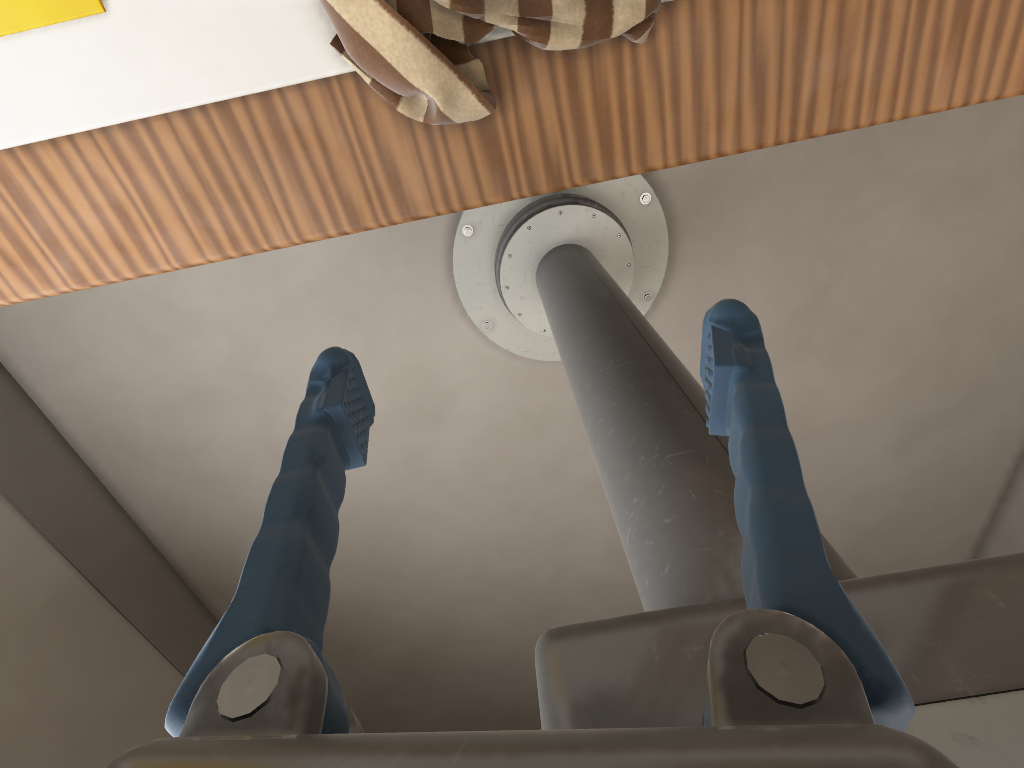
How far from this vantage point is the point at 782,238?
1208 millimetres

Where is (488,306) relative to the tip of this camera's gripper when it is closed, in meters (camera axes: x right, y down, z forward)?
(-0.067, -0.192, 1.028)

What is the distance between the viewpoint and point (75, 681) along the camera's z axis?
50.68 inches

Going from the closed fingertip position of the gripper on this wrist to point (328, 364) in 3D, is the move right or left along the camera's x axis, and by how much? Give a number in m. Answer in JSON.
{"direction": "left", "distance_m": 0.071}

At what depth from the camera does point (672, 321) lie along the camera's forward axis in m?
1.307

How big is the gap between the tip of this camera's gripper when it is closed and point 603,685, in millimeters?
169

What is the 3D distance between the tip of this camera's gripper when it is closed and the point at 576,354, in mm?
483

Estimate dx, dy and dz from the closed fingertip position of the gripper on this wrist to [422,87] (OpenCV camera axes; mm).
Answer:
(-72, -211, 169)

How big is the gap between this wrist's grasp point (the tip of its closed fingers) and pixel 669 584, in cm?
24.1

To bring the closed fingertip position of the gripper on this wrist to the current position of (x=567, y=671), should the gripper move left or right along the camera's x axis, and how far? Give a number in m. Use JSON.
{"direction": "right", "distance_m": 0.022}

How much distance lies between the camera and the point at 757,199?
3.790ft

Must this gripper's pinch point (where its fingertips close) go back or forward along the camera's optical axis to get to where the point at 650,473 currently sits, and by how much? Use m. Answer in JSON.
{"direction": "forward", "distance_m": 0.229}

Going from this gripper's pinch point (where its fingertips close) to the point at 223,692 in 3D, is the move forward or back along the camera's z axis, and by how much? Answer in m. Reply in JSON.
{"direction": "back", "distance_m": 0.107}

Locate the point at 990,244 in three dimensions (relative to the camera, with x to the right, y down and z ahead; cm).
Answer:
(128.3, -37.4, 124.9)

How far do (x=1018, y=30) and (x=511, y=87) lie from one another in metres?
0.420

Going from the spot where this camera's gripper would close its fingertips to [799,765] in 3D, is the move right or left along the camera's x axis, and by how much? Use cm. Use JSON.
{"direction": "right", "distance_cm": 2.2}

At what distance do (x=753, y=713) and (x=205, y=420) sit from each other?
5.311ft

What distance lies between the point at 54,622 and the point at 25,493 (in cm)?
35.9

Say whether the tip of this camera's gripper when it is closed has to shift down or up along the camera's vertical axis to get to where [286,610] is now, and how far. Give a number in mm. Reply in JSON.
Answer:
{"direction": "down", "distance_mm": 51}

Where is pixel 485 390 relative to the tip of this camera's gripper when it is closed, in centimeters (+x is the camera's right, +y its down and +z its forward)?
(-8.4, 2.8, 120.6)
